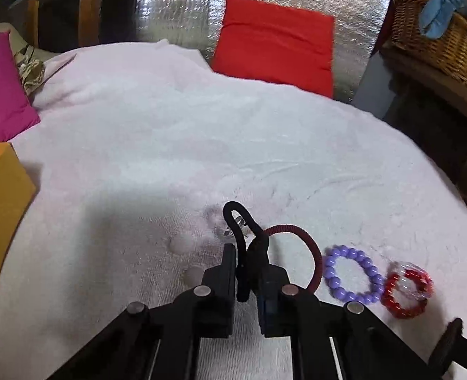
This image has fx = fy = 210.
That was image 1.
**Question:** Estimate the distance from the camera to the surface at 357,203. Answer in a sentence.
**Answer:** I'd say 8.0 inches.

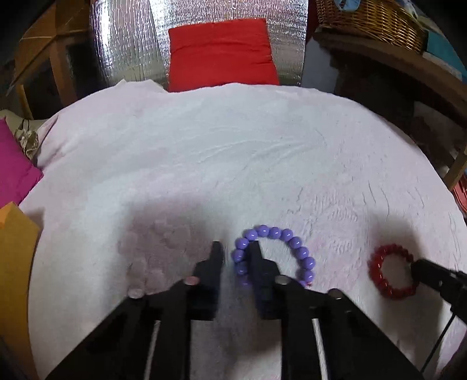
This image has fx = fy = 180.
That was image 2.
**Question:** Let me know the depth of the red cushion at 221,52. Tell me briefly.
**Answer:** 18.8 inches from the camera.

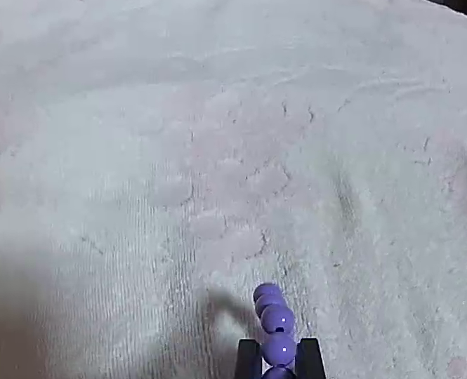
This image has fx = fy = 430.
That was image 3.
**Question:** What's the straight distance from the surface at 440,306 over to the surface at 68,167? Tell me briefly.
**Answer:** Best guess: 7.6 inches.

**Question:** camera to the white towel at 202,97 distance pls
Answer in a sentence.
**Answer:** The depth is 10.4 inches.

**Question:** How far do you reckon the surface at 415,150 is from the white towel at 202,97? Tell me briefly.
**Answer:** approx 5.4 inches

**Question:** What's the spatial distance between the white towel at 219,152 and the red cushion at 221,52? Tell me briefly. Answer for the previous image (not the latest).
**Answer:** 21.5 inches

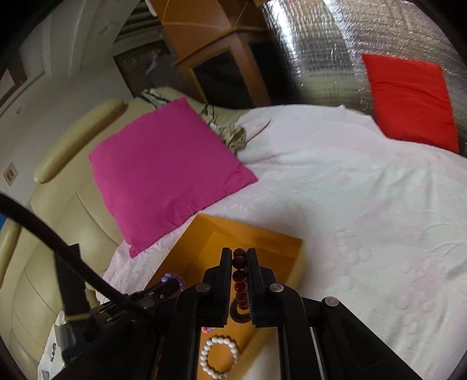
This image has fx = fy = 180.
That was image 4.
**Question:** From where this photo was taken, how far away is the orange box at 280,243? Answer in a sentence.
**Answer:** I'd estimate 9.4 inches.

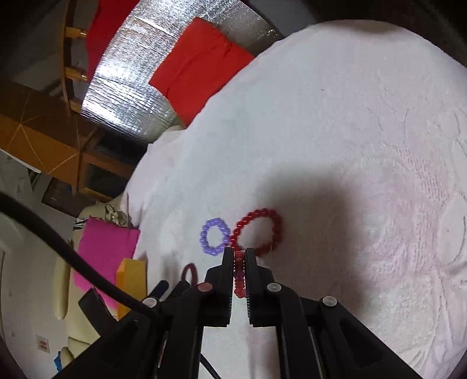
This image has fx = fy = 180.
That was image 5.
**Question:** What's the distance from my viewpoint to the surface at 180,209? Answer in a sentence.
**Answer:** That's 13.9 inches.

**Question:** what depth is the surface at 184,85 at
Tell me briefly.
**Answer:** 23.4 inches.

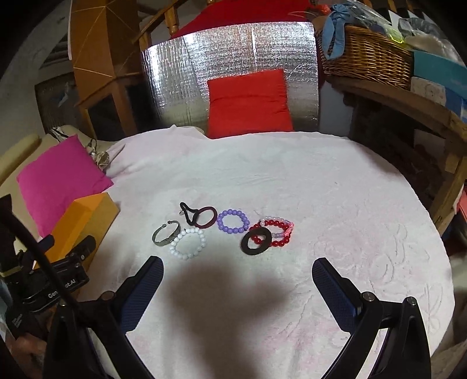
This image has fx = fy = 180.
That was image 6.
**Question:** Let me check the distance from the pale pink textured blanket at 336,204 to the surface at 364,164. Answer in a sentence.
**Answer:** I'd say 6.5 inches.

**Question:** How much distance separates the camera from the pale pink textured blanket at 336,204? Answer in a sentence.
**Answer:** It's 11.4 inches away.

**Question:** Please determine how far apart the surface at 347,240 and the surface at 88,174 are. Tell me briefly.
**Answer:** Around 32.8 inches, point to point.

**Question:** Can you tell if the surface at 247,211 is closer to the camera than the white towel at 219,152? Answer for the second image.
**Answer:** Yes.

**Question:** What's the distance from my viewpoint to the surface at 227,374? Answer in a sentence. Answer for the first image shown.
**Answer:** I'd estimate 3.6 inches.

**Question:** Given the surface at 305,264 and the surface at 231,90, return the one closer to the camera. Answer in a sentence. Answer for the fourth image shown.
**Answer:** The nearer one is the surface at 305,264.

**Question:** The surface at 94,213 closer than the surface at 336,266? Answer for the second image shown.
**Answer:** No.

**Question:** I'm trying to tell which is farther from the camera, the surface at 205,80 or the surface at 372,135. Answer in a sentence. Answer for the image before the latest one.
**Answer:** The surface at 205,80 lies farther out.

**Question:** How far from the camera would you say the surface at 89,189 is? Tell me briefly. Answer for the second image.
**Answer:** Looks like 7.1 inches.

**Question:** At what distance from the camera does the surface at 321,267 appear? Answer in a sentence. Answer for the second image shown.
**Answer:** I'd say 4.5 inches.

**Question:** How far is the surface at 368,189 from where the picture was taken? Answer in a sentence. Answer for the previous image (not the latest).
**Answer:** It's about 4.7 inches away.

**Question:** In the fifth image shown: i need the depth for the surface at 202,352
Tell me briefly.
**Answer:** Roughly 7.2 inches.

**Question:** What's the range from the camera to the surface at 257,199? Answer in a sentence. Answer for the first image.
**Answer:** The surface at 257,199 sits about 7.4 inches away.

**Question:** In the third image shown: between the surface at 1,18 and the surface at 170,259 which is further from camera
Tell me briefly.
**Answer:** the surface at 1,18

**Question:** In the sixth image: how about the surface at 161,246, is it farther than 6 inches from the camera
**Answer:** Yes.

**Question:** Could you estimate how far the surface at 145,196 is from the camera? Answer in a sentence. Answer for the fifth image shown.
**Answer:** It's about 25.3 inches away.

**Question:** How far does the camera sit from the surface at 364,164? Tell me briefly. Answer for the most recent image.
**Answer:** Maybe 13.4 inches.

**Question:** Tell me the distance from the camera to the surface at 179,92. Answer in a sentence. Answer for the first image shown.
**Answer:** The camera is 14.4 inches from the surface at 179,92.

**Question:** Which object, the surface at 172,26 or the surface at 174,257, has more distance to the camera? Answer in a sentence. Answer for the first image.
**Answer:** The surface at 172,26 is the more distant one.

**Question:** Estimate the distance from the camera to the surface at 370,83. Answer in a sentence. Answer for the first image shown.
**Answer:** Its depth is about 28.5 inches.

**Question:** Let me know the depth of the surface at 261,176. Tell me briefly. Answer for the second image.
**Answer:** Close to 6.9 inches.

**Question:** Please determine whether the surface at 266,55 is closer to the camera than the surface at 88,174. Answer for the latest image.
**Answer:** No.

